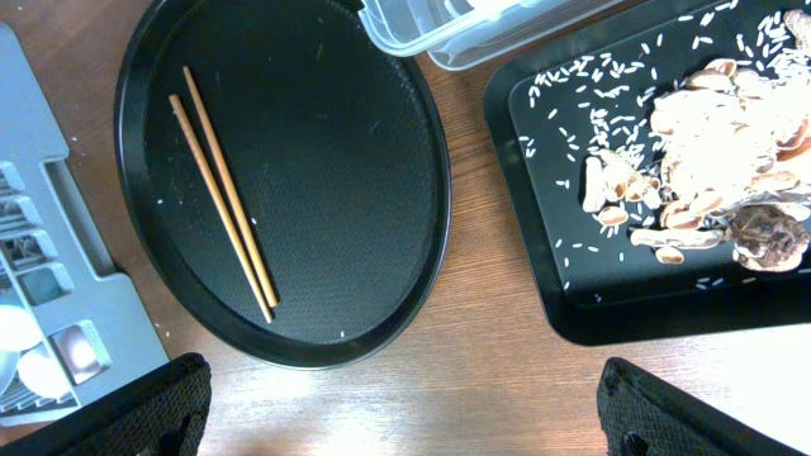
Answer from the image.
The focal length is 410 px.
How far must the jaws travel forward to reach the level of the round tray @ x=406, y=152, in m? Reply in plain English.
In the pointing direction, the distance still to close between the jaws and the round tray @ x=406, y=152 is 0.242 meters.
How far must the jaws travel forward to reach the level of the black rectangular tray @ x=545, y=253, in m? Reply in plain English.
In the pointing direction, the distance still to close between the jaws and the black rectangular tray @ x=545, y=253 is 0.187 meters.
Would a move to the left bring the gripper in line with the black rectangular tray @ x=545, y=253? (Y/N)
N.
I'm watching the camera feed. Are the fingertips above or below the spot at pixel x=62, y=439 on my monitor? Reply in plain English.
In the 2D image, the fingertips are above the spot at pixel x=62, y=439.
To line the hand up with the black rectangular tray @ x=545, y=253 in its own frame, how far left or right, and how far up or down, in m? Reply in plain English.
To line the gripper up with the black rectangular tray @ x=545, y=253 in its own frame, it should move 0.101 meters to the right and 0.067 meters down.
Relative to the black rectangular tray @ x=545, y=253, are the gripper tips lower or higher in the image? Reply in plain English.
In the image, the gripper tips appear lower than the black rectangular tray @ x=545, y=253.
